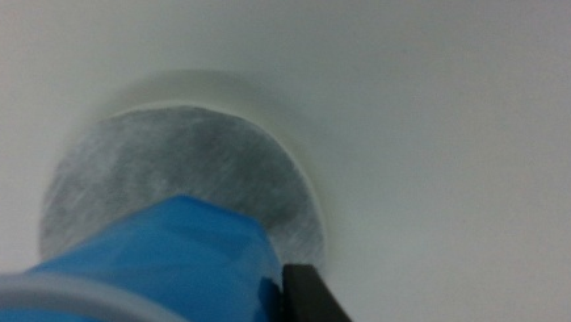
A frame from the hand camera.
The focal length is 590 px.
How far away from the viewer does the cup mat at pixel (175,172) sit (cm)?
The depth is 15.4cm.
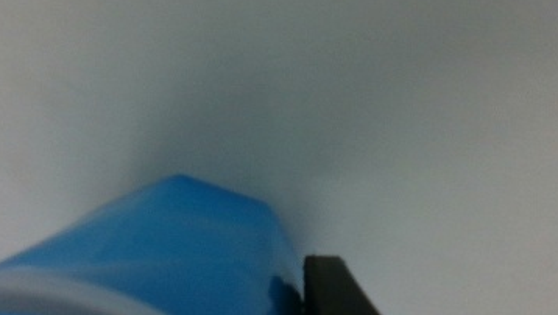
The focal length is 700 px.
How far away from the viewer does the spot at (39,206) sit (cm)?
The depth is 14.7cm.
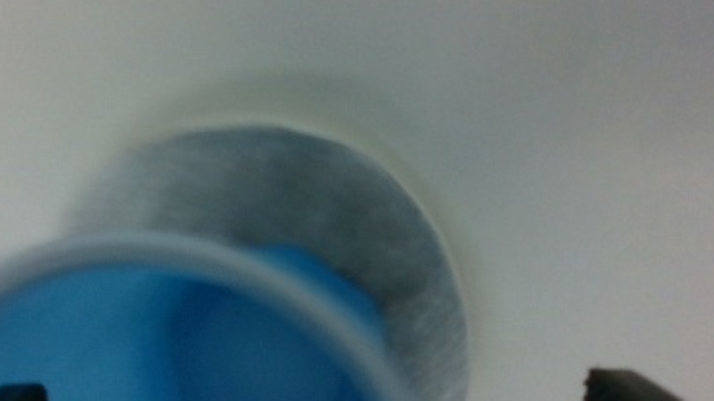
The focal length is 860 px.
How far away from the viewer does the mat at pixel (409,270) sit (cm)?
The depth is 16.6cm.
